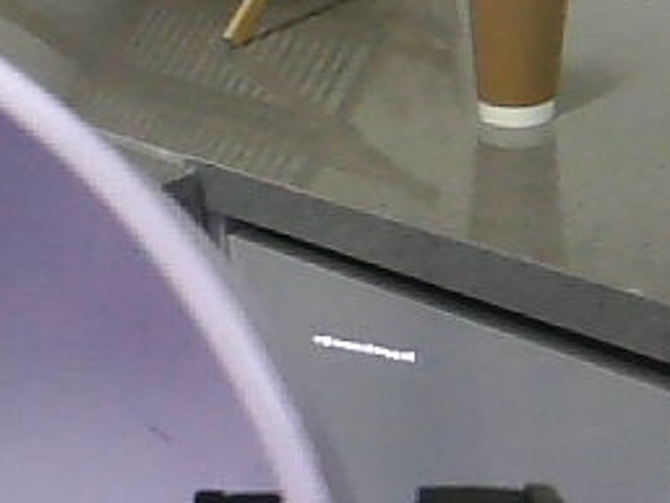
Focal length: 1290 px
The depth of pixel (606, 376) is 814 mm.
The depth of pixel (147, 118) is 1086 mm.
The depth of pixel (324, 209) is 922 mm.
